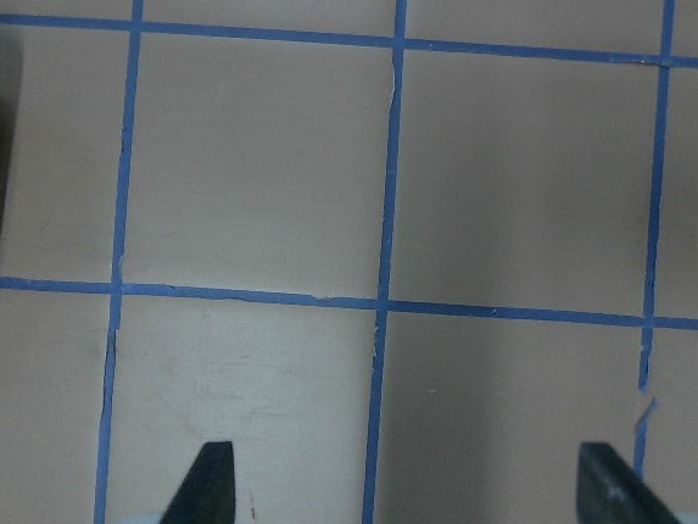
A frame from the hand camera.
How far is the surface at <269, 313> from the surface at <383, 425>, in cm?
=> 14.4 cm.
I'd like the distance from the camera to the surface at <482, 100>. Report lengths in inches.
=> 20.2 in.
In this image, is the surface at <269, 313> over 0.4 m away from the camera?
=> Yes.
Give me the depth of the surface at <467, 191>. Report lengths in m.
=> 0.512 m.
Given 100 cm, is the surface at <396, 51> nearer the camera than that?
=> Yes.
